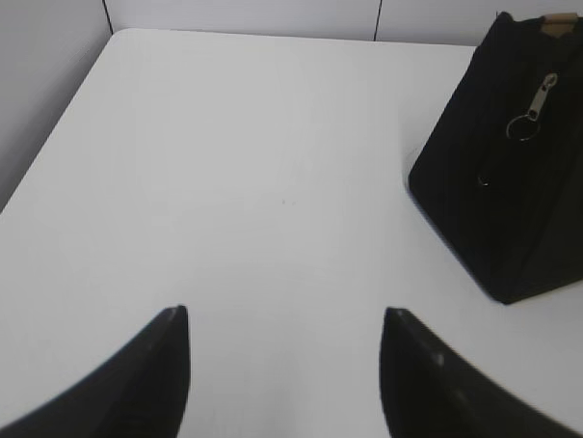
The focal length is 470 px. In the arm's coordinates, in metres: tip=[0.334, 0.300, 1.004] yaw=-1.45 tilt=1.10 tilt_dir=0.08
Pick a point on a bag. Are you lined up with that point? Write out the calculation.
Bag: at (496, 176)
Spot straight below the gripper: below the picture
Offset right in the picture ≈ 0.174 m
Offset up in the picture ≈ 0.211 m
Picture right, in the arm's axes = (cos(yaw), sin(yaw)) = (cos(-1.45), sin(-1.45)) = (0.121, -0.993)
Picture up, in the arm's axes = (-sin(yaw), cos(yaw)) = (0.993, 0.121)
Move = offset right × picture right + offset up × picture up = 0.174 × (0.121, -0.993) + 0.211 × (0.993, 0.121) = (0.231, -0.147) m
Goal = tip + move = (0.334, 0.300) + (0.231, -0.147) = (0.565, 0.153) m
Length of the move = √(0.231² + (-0.147)²) = 0.274 m
Lined up (within 0.02 m)? 0.274 ≥ 0.02, so no
